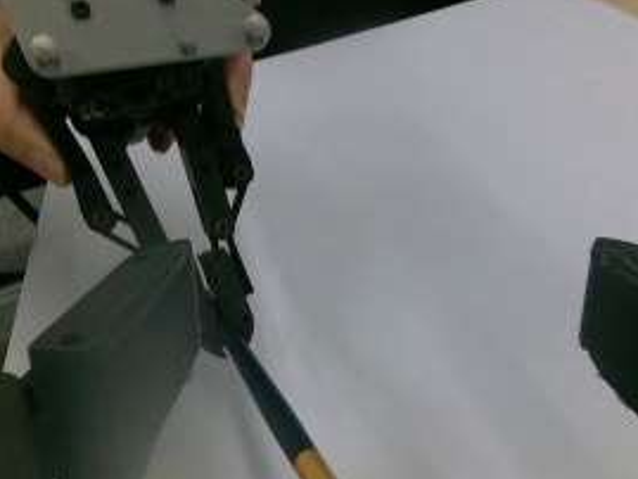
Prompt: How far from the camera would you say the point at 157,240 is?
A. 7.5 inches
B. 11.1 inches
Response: A

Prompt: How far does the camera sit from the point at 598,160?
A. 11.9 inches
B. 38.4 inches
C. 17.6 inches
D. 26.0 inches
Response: A

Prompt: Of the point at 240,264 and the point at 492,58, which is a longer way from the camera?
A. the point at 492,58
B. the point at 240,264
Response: A

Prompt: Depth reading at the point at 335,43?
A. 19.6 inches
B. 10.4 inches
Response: A

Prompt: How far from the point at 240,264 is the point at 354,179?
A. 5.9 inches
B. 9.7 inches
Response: A

